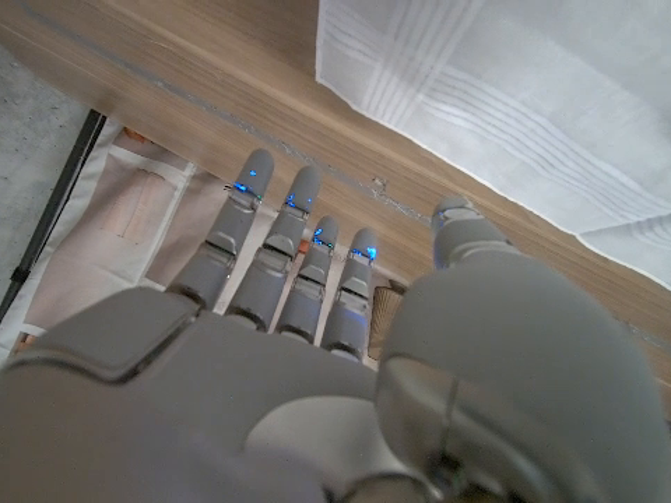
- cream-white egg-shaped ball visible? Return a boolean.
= False
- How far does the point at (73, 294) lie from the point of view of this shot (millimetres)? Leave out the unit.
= 539
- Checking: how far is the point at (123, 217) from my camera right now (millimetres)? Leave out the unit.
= 567
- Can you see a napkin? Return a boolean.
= True
